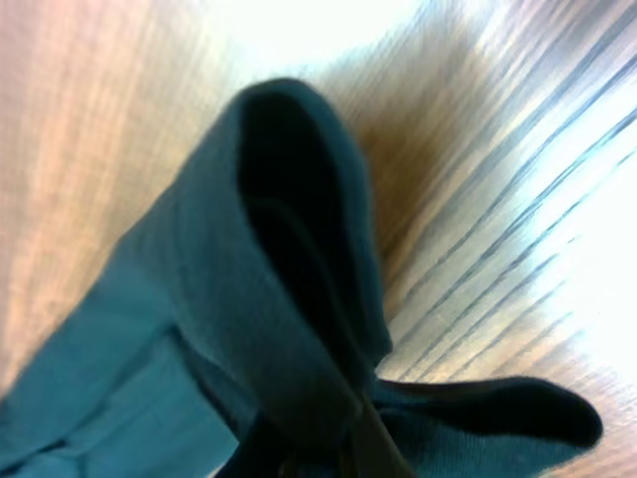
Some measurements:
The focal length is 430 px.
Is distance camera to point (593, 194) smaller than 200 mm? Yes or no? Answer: Yes
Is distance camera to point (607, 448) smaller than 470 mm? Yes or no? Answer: Yes
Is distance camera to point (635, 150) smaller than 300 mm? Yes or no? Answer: Yes
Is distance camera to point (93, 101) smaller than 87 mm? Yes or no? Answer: No
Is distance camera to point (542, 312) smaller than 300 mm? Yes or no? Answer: Yes
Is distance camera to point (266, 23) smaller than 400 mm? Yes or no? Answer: Yes
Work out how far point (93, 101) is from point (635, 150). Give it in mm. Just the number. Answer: 206
